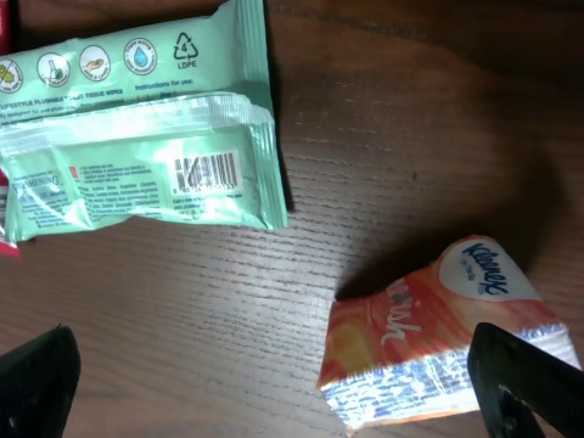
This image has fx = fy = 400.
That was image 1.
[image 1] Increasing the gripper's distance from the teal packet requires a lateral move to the right.
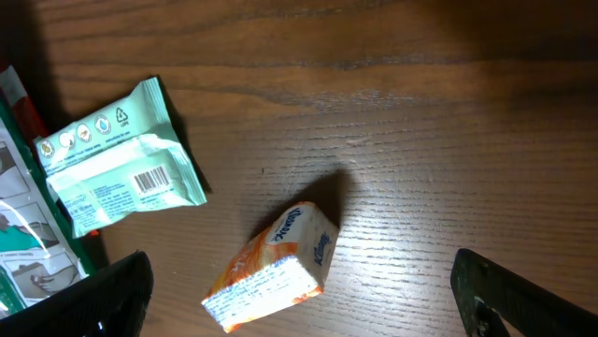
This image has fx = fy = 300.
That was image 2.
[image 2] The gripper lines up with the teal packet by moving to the left.
